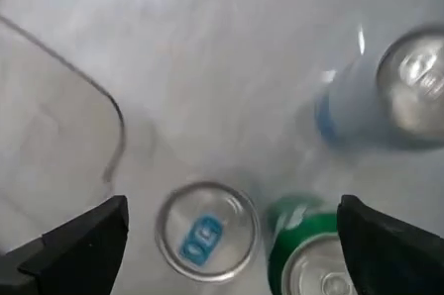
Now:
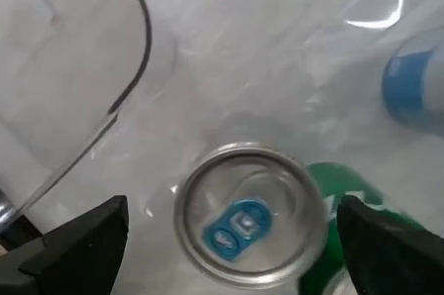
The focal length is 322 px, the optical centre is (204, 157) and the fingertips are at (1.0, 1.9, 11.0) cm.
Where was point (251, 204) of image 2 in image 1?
[206, 218]
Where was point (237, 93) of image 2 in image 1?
[206, 153]
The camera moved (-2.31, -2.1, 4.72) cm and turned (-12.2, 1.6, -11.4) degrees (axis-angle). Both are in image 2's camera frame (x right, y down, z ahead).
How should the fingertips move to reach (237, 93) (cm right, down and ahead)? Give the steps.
In image 1: (206, 153)
Lens distortion: small
With the camera's turn undone = (206, 153) rotated by (12.2, -1.6, 11.4) degrees = (205, 83)
Shift in x = 205 - 237 = -32 px
Pixels from centre = 205 - 204 = 1 px
Depth = (focal length × move right - pixels from centre × move ahead) / shift = (322 × (-2.31) - 1 × 4.72) / (-32) = (-743.82 - 4.72) / (-32) = -748.54 / (-32) = 23.4 cm
Right of the camera = (x - centre x) × depth / focal length = (237 - 204) × 23.4 / 322 = 2.4 cm
Down from the camera = (y - centre y) × depth / focal length = (93 - 157) × 23.4 / 322 = -4.7 cm
From the fingertips = (right, down, depth) - fingertips = (2.4, -4.7, 23.4) - (1.0, 1.9, 11.0) = (1.4, -6.6, 12.4) cm
Would the fingertips close on that exact spot? no
